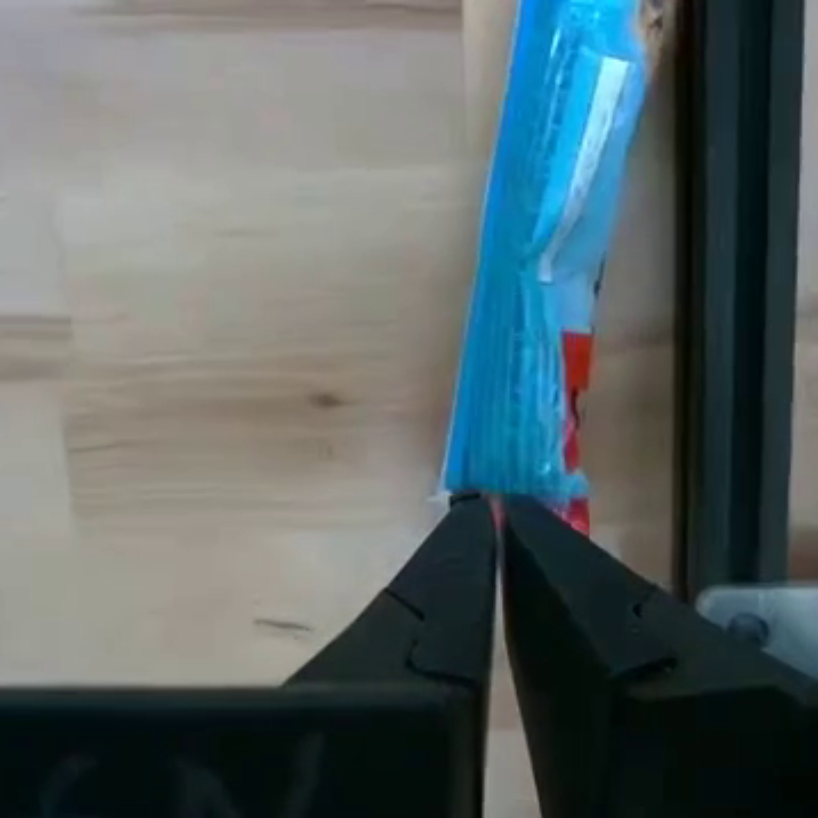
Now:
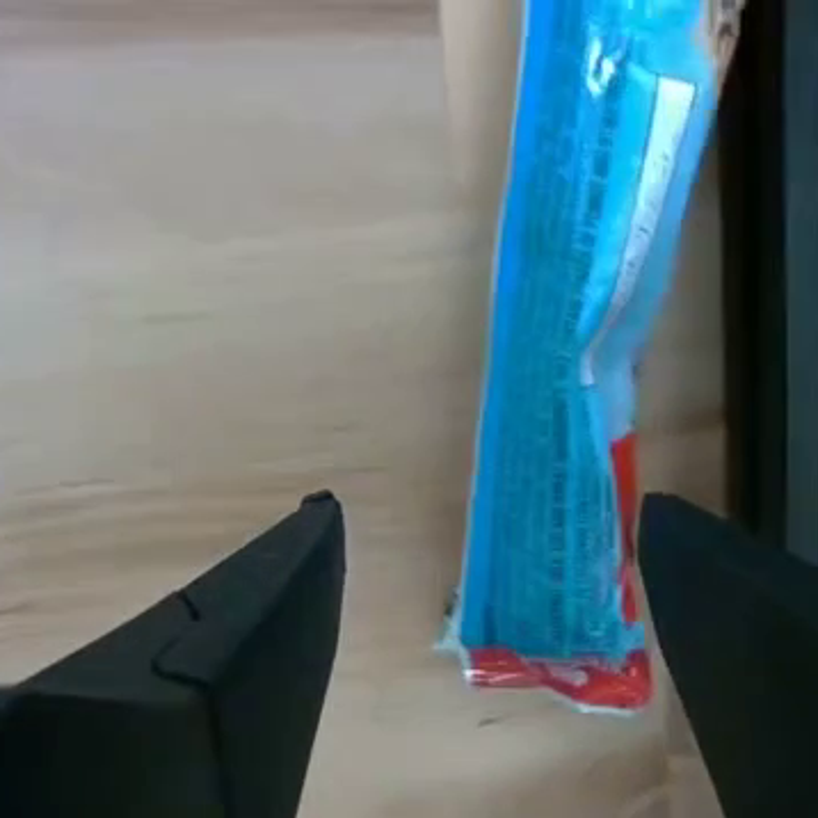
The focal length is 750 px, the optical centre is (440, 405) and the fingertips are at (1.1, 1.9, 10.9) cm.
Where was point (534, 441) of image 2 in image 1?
[501, 321]
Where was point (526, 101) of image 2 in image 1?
[514, 71]
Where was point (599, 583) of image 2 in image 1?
[546, 429]
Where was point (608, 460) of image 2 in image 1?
[559, 340]
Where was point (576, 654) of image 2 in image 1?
[529, 491]
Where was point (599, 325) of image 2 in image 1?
[553, 234]
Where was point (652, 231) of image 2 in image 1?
[595, 166]
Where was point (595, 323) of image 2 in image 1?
[548, 232]
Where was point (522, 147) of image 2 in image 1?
[507, 104]
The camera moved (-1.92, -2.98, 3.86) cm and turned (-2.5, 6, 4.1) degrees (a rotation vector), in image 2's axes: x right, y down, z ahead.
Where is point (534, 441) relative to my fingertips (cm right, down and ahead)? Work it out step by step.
In image 1: (501, 321)
Lens distortion: small
Corrected for the turn = (501, 321) rotated by (2.5, -6, -4.1) degrees = (415, 287)
Disparity in y = 287 - 441 = -154 px
Pixels from centre = 287 - 405 = -118 px
Depth = (focal length * move down - pixels from centre * move ahead) / disparity = (750 * (-2.98) - (-118) * 3.86) / (-154) = (-2235 - (-455.48)) / (-154) = -1779.52 / (-154) = 11.6 cm
Right of the camera = (x - centre x) * depth / focal length = (534 - 440) * 11.6 / 750 = 1.5 cm
Down from the camera = (y - centre y) * depth / focal length = (441 - 405) * 11.6 / 750 = 0.6 cm
Offset = (right, down, depth) - fingertips = (1.5, 0.6, 11.6) - (1.1, 1.9, 10.9) = (0.4, -1.3, 0.7) cm
Is that point where the fingertips would close? maybe
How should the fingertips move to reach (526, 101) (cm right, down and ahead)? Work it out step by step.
In image 1: (514, 71)
Lens distortion: small
Corrected for the turn = (514, 71) rotated by (2.5, -6, -4.1) degrees = (410, 30)
Disparity in x = 410 - 526 = -116 px
Pixels from centre = 410 - 440 = -30 px
Depth = (focal length * move right - pixels from centre * move ahead) / disparity = (750 * (-1.92) - (-30) * 3.86) / (-116) = (-1440 - (-115.8)) / (-116) = -1324.2 / (-116) = 11.4 cm
Right of the camera = (x - centre x) * depth / focal length = (526 - 440) * 11.4 / 750 = 1.3 cm
Down from the camera = (y - centre y) * depth / focal length = (101 - 405) * 11.4 / 750 = -4.6 cm
Offset = (right, down, depth) - fingertips = (1.3, -4.6, 11.4) - (1.1, 1.9, 10.9) = (0.2, -6.5, 0.5) cm
Is that point where the fingertips would close? no
